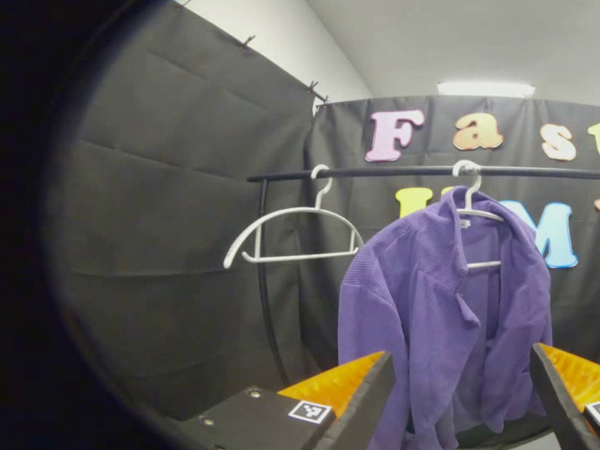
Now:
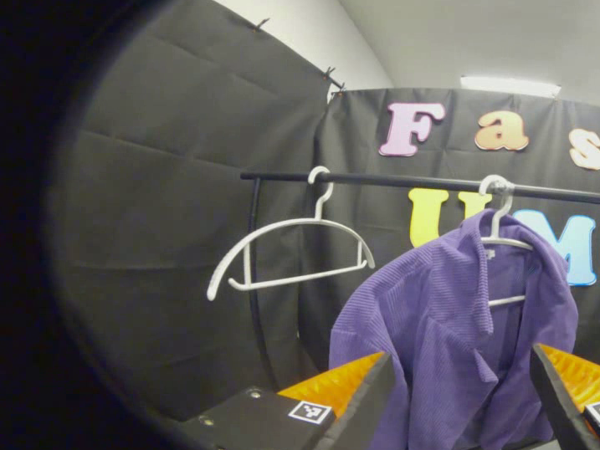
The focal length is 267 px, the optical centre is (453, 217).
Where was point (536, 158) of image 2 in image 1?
[511, 154]
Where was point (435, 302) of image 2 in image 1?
[423, 257]
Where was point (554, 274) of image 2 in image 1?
[523, 240]
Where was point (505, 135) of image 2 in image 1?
[480, 135]
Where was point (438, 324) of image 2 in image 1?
[427, 275]
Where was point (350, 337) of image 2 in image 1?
[356, 289]
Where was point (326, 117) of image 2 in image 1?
[313, 129]
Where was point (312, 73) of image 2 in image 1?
[297, 87]
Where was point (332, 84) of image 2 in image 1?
[316, 98]
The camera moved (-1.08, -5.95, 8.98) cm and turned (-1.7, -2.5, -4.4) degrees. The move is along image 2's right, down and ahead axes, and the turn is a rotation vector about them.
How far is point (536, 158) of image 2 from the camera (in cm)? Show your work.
In image 1: (511, 154)
Lens distortion: too large to triangulate
Estimated depth ≈ 118.3 cm
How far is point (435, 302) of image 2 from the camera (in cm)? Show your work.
In image 1: (423, 257)
Lens distortion: too large to triangulate
Estimated depth ≈ 29.1 cm
